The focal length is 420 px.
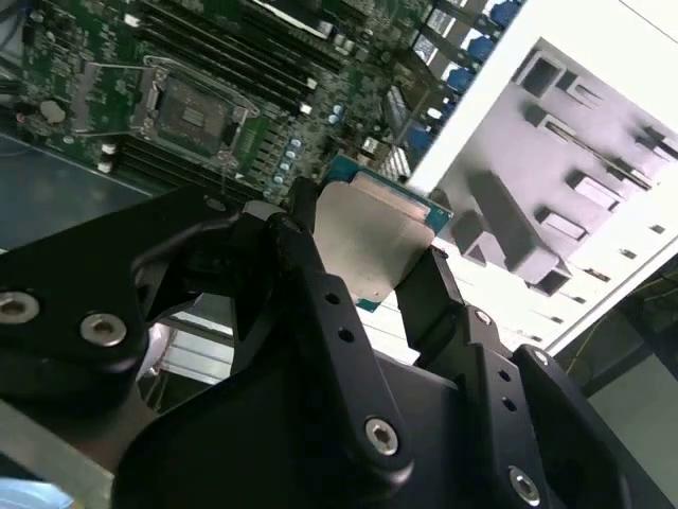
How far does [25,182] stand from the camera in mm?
350

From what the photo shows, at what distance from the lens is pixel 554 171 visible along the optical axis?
42.3 centimetres

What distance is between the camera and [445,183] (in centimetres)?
43.2

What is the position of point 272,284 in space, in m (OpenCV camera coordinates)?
(-0.015, 0.007, 0.097)

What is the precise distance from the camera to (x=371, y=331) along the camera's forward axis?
563mm

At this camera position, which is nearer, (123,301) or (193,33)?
(123,301)

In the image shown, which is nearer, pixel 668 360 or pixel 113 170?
pixel 113 170

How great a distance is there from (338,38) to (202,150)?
0.17m

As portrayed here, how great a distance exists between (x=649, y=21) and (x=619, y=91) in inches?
2.20

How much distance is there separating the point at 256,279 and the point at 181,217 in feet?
0.08

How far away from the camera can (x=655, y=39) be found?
1.164ft

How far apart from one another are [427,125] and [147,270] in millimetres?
229

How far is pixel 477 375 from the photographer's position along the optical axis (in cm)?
9.0

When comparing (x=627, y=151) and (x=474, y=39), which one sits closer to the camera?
(x=474, y=39)

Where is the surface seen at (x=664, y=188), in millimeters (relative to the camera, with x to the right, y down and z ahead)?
(350, -69, 443)

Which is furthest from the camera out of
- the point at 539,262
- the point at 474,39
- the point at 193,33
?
the point at 193,33

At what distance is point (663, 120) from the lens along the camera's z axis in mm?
396

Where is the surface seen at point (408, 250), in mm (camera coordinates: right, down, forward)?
(25, -1, 145)

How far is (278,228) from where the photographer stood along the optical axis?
0.10 meters

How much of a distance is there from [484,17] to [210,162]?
268mm

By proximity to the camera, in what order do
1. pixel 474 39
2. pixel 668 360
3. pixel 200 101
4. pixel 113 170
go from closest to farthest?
pixel 474 39 → pixel 200 101 → pixel 113 170 → pixel 668 360

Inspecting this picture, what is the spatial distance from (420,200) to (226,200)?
63 millimetres

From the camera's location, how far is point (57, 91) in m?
0.36
